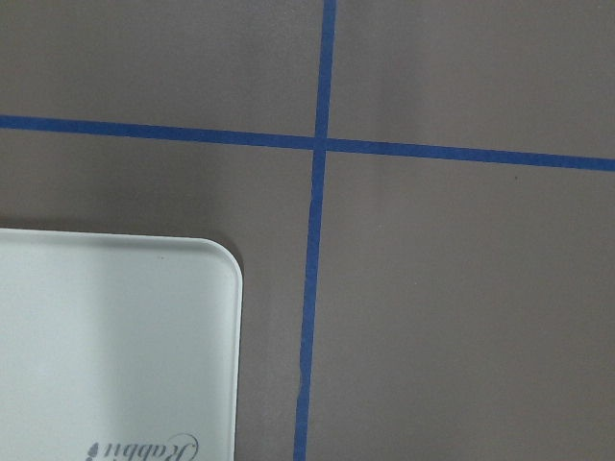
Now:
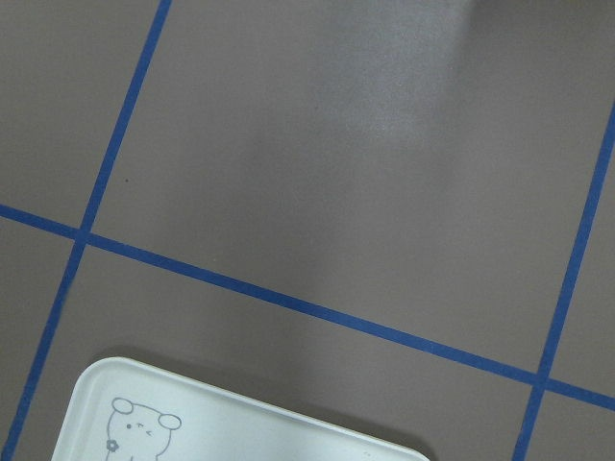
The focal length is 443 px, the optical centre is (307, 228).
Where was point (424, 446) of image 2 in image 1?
[219, 234]
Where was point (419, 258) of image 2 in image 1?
[167, 45]
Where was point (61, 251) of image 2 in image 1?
out of view
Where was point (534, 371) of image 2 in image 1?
[312, 134]
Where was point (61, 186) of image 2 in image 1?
out of view
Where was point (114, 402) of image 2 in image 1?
out of view
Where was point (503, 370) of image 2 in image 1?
[280, 141]
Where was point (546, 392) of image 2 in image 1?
[327, 153]
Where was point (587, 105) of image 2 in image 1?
out of view
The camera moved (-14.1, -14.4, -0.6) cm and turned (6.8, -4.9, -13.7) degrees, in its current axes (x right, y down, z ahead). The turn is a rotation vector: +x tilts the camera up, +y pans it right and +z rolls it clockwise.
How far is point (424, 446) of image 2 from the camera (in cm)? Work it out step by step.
Same point in image 1: (219, 234)
Lens distortion: small
Corrected for the turn = (219, 234) rotated by (-6.8, 4.9, 13.7) degrees = (252, 270)
Shift in y = 270 - 446 = -176 px
Pixels from centre = 270 - 228 = 42 px
Depth = (focal length * move down - pixels from centre * move ahead) / shift = (443 * (-14.4) - 42 * (-0.6)) / (-176) = (-6379.2 - (-25.2)) / (-176) = -6354 / (-176) = 36.1 cm
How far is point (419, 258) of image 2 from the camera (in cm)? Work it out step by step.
Same point in image 1: (167, 45)
Lens distortion: small
Corrected for the turn = (167, 45) rotated by (-6.8, 4.9, 13.7) degrees = (250, 85)
Shift in y = 85 - 258 = -173 px
Pixels from centre = 85 - 228 = -143 px
Depth = (focal length * move down - pixels from centre * move ahead) / shift = (443 * (-14.4) - (-143) * (-0.6)) / (-173) = (-6379.2 - 85.8) / (-173) = -6465 / (-173) = 37.4 cm
